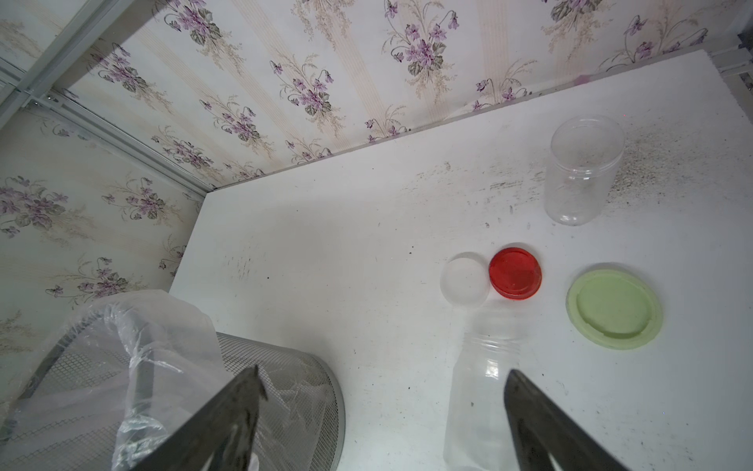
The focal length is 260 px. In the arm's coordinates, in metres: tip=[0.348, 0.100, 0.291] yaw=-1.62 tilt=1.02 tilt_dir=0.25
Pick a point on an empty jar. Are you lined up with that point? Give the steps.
Empty jar: at (484, 391)
Spot straight below the gripper: (481, 386)
Error right in the picture ≈ 0.002 m
Error up in the picture ≈ -0.005 m
Picture right, in the arm's axes = (cos(yaw), sin(yaw)) = (cos(-1.62), sin(-1.62)) = (-0.049, -0.999)
Picture up, in the arm's axes = (-sin(yaw), cos(yaw)) = (0.999, -0.049)
Move = error right · picture right + error up · picture up = 0.002 · (-0.049, -0.999) + (-0.005) · (0.999, -0.049) = (-0.005, -0.002) m
Target = tip + move = (0.348, 0.100) + (-0.005, -0.002) = (0.343, 0.098) m
Length of the move = √((-0.005)² + (-0.002)²) = 0.005 m
Lined up (within 0.02 m)? 0.005 < 0.02, so yes
